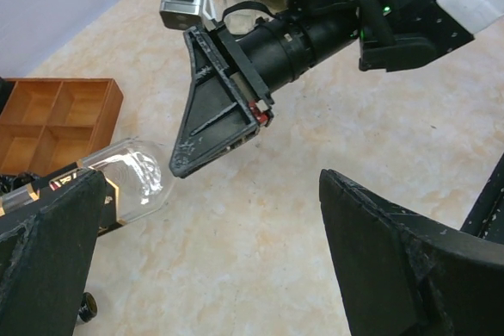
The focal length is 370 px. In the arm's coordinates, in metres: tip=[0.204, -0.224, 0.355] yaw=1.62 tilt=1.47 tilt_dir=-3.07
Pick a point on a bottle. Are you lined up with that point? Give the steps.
Bottle: pixel (128, 180)
Spot straight below the gripper: (260, 310)
Gap right in the image ≈ -0.086 m
Gap up in the image ≈ 0.062 m
Image right, in the arm's axes = (cos(yaw), sin(yaw)) = (cos(1.62), sin(1.62)) = (-0.049, 0.999)
Image up, in the arm's axes = (-sin(yaw), cos(yaw)) = (-0.999, -0.049)
Move = gap right × image right + gap up × image up = -0.086 × (-0.049, 0.999) + 0.062 × (-0.999, -0.049) = (-0.058, -0.089) m
Goal = tip + move = (0.204, -0.224) + (-0.058, -0.089) = (0.146, -0.313) m
Distance to move = √((-0.058)² + (-0.089)²) = 0.106 m
Lined up (within 0.02 m)? 0.106 ≥ 0.02, so no
